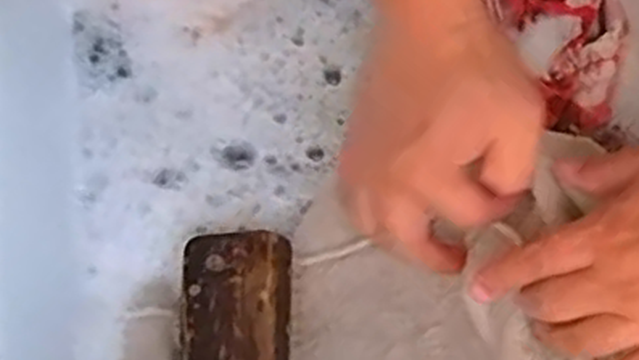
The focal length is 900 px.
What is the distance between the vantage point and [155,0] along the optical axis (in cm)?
61.5

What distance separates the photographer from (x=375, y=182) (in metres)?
0.452

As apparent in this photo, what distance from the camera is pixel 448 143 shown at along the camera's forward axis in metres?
0.425

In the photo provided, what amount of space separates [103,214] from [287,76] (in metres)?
0.142

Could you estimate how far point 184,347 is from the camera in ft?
1.751

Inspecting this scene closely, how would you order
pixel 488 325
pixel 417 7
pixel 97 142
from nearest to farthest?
1. pixel 417 7
2. pixel 488 325
3. pixel 97 142

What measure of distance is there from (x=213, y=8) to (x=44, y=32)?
10.7 cm

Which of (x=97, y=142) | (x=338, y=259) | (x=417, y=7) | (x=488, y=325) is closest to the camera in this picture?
(x=417, y=7)

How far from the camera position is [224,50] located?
605 mm

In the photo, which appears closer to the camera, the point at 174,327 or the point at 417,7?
the point at 417,7

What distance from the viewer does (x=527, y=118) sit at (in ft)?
1.384

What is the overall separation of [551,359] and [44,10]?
0.390 metres

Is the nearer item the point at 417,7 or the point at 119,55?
the point at 417,7

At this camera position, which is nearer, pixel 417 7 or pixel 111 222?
pixel 417 7

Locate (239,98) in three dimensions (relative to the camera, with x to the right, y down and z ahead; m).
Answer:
(-0.050, -0.051, 0.590)

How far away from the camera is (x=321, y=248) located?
1.793ft

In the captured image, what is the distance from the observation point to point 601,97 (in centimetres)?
54.3

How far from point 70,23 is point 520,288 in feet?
1.159

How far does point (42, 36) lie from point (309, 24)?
0.169 metres

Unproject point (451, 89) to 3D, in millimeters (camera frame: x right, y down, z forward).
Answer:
(62, -42, 417)

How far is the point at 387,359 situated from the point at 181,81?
0.736ft

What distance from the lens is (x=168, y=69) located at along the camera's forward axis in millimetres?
605

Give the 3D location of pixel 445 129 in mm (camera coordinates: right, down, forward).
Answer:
(59, -24, 423)
